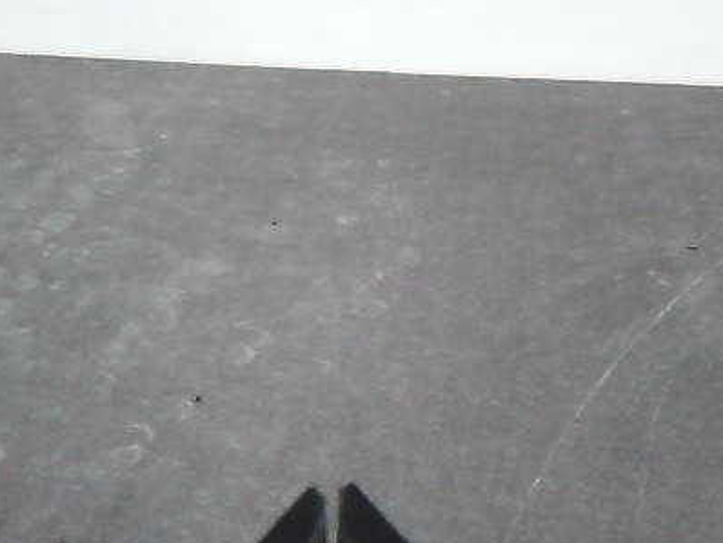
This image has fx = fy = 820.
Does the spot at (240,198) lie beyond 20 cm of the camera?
Yes
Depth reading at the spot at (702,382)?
34.8 cm
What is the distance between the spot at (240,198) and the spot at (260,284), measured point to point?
9.8 cm
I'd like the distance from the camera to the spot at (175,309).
38.0 cm
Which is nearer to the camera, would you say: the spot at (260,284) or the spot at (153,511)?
The spot at (153,511)
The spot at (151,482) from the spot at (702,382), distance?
22.7 cm
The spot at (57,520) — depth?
26.5 cm
